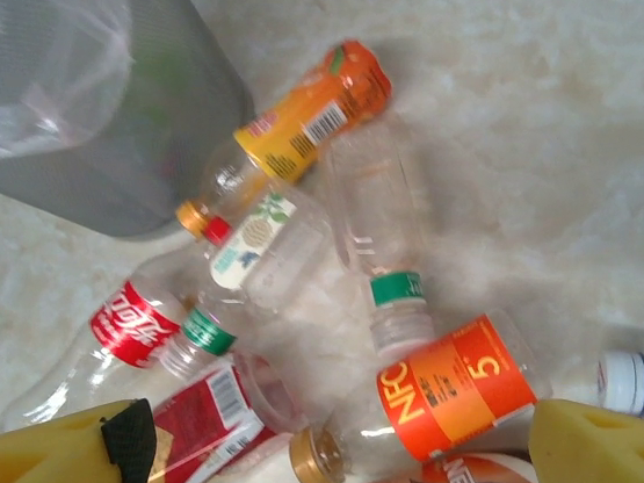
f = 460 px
[request] the depth at the green-banded bottle at (x=368, y=210)?
1: 170 mm
2: 361 mm
[reply] 2
[request] If I'm looking through this camera, how far away is the orange-labelled bottle at (x=462, y=390)?
1: 170 mm
2: 239 mm
3: 121 mm
4: 86 mm
[reply] 2
[request] Distance, the green-banded bottle at (x=368, y=210) to point (x=449, y=318)?
1: 202 mm
2: 105 mm
[reply] 2
[request] Who's farther from the camera here, point (x=22, y=95) or the orange juice bottle at (x=310, y=117)?
1: the orange juice bottle at (x=310, y=117)
2: point (x=22, y=95)
[reply] 1
[request] Please report the distance between the lens and point (x=449, y=318).
1: 168 mm
2: 316 mm
3: 594 mm
[reply] 2
